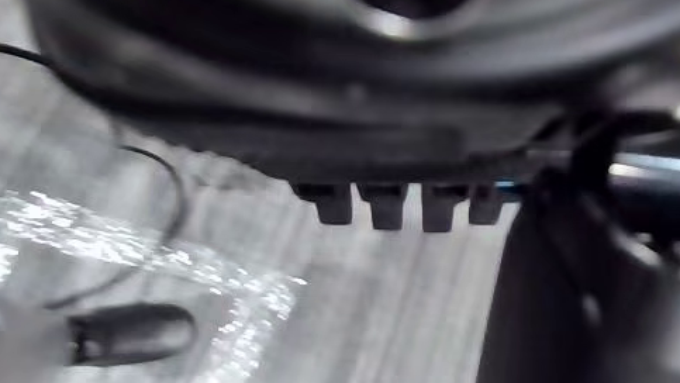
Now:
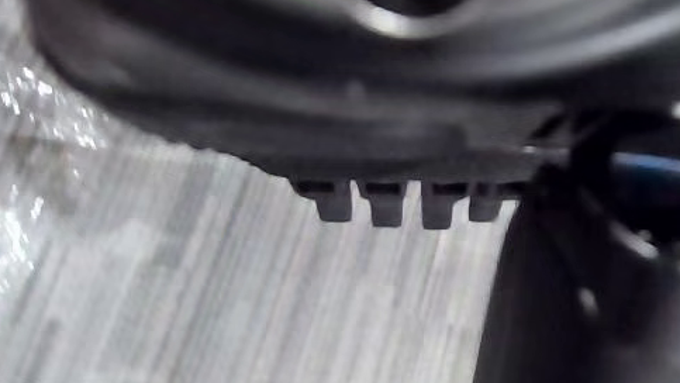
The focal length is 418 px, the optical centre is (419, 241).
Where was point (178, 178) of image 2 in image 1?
[336, 343]
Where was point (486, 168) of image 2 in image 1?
on the gripper
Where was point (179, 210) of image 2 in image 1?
[335, 372]
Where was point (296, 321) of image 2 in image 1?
out of view
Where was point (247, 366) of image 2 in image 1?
out of view
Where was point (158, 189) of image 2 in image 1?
[320, 354]
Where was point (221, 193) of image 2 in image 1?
[369, 355]
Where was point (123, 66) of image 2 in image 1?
on the gripper
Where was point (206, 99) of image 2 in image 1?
on the gripper
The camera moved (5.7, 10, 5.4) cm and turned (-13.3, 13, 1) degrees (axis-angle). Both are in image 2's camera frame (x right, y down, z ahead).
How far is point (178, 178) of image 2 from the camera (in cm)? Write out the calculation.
Same point in image 1: (336, 343)
Lens distortion: small
Corrected for the turn = (336, 343) rotated by (13.3, -13, -1) degrees = (236, 250)
Disparity in y = 250 - 178 = 72 px
Pixels from centre = 250 - 241 = 9 px
Depth = (focal length * move down - pixels from centre * move ahead) / disparity = (418 * 10 - 9 * 5.4) / 72 = (4180 - 48.6) / 72 = 4131.4 / 72 = 57.4 cm
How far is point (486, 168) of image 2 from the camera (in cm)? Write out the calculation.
Same point in image 1: it moves with the camera, so can't triangulate
Depth by eye ≈ 7.3 cm
